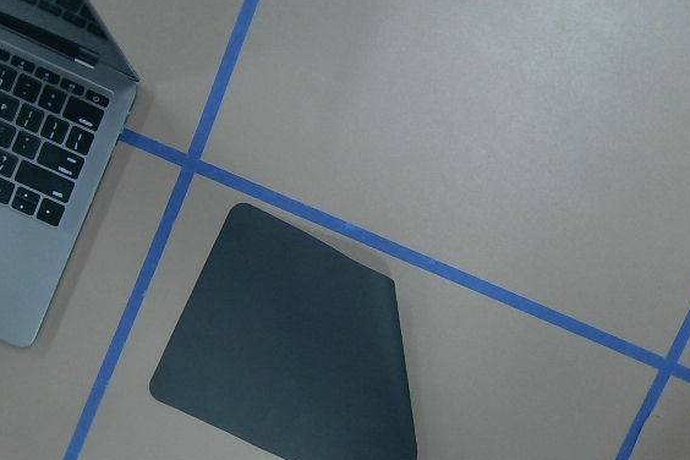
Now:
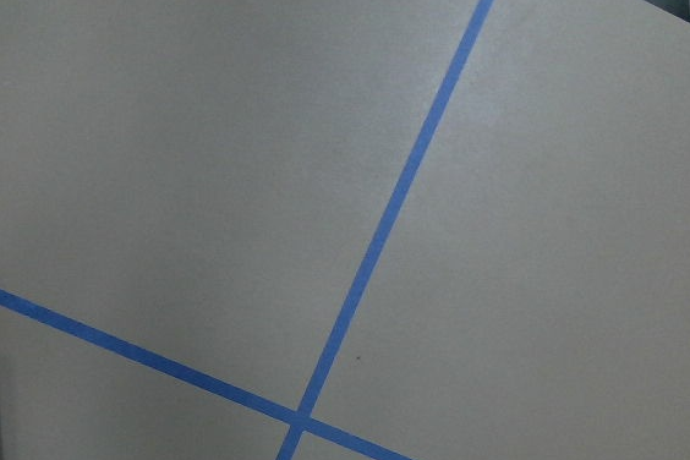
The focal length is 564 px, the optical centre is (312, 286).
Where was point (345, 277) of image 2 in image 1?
out of view
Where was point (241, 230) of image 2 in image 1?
[624, 188]
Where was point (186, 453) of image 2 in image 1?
[566, 392]
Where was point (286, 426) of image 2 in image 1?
[655, 370]
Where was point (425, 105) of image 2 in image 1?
out of view
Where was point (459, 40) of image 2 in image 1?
out of view
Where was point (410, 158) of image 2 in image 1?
out of view
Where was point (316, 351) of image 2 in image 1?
[687, 302]
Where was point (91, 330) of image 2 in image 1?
[484, 284]
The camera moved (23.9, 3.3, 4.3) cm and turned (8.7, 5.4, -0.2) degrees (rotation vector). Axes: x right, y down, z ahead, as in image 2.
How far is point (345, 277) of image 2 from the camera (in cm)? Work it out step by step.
Match in image 1: out of view, so can't triangulate
Depth ~ 40.5 cm
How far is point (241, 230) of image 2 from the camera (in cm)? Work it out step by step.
Match in image 1: (624, 188)
Lens distortion: small
With the camera's turn undone = (624, 188) rotated by (-8.7, -5.4, 0.2) degrees = (554, 278)
Shift in x = 554 - 241 = 313 px
Pixels from centre = 554 - 312 = 242 px
Depth = (focal length * move right - pixels from centre * move ahead) / shift = (564 * 23.9 - 242 * 4.3) / 313 = (13479.6 - 1040.6) / 313 = 12439 / 313 = 39.7 cm
